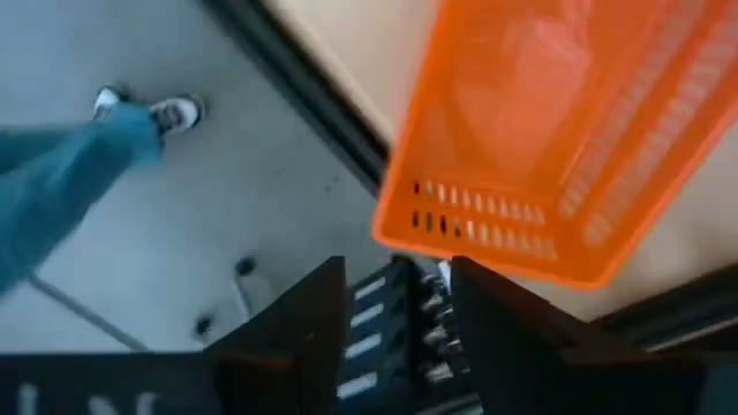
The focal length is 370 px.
State how much farther from the camera the spot at pixel (436, 143) is than the spot at pixel (543, 44).
2.9 cm
Between the spot at pixel (355, 43) and the spot at pixel (519, 183), what's closest to the camera?
the spot at pixel (355, 43)
The spot at pixel (550, 157) to the orange basket at (554, 127), how far?
1.7 cm
From the camera, how far is the orange basket at (554, 127)?
19.5 cm
What is the distance between the spot at pixel (355, 43) and the spot at pixel (620, 303), measured point to point?
24.4 cm
